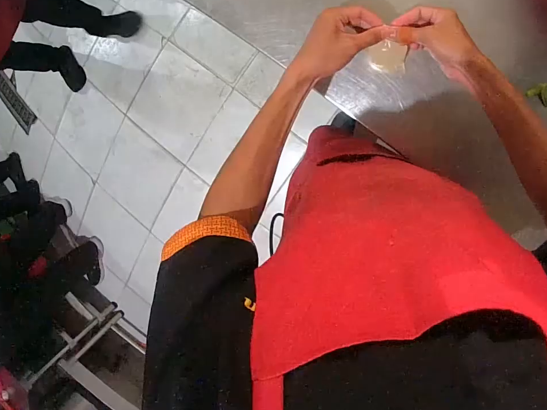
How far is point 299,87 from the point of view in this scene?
39.3 cm

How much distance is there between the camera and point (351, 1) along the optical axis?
45.8 centimetres

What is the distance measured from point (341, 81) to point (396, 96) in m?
0.088

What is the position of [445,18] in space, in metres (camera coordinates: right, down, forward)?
(0.205, -0.232, 0.351)

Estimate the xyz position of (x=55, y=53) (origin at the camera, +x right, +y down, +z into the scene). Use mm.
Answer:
(-1257, -774, 1535)

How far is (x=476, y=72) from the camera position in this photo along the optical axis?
33.6 centimetres

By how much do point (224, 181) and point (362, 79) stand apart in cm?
26.8

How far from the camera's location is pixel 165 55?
4.853 feet

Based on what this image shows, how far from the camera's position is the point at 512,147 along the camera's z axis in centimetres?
33.9

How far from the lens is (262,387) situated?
0.622ft

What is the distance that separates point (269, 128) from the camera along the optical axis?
0.395 meters

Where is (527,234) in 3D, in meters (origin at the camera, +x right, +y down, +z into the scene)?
(0.424, 0.059, 0.479)

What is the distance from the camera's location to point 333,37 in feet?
1.235

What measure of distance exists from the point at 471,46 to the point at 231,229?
34.6 centimetres

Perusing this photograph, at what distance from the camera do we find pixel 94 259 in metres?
1.865
